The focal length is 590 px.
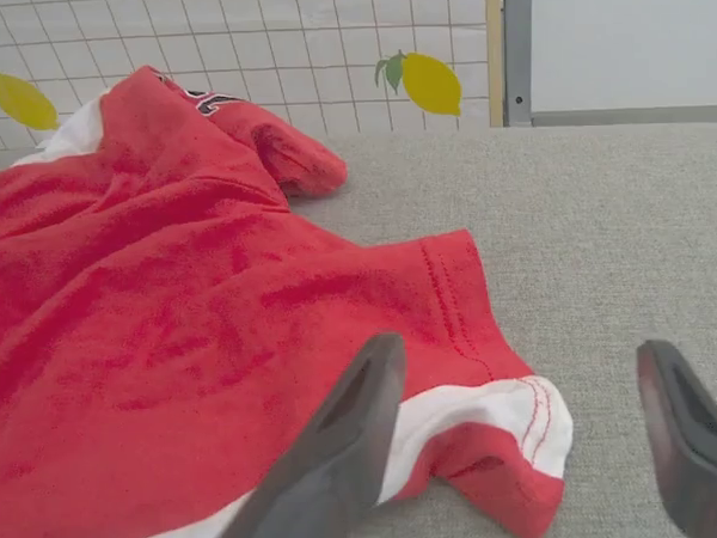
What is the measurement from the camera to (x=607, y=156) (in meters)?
0.312

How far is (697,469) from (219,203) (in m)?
0.214

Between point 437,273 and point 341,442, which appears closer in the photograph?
point 341,442

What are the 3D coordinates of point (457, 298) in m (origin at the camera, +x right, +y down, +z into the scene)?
(0.033, 0.010, 0.195)

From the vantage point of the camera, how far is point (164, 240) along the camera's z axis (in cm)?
23.6

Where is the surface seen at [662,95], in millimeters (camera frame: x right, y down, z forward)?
(529, -311, 959)

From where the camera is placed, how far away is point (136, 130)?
295 millimetres

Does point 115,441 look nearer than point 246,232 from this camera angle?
Yes

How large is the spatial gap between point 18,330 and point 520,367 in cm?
16.6

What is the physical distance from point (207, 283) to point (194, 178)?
0.160ft

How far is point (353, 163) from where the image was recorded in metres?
0.345

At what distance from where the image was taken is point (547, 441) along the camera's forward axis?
0.159 m

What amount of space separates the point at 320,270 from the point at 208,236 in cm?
5.4

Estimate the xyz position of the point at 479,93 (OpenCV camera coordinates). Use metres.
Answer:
(0.173, -0.252, 0.838)

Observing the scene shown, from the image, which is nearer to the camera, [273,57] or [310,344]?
[310,344]

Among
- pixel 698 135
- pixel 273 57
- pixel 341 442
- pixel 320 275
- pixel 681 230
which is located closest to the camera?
pixel 341 442

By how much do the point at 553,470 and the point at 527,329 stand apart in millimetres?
67

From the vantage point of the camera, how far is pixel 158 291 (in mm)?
232

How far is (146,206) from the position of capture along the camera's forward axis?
0.803 ft

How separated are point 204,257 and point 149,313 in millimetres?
28

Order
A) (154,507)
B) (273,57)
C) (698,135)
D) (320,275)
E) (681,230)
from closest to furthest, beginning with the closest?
(154,507) → (320,275) → (681,230) → (698,135) → (273,57)

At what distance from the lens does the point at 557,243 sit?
0.251 metres

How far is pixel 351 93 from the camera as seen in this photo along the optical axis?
2.866 ft
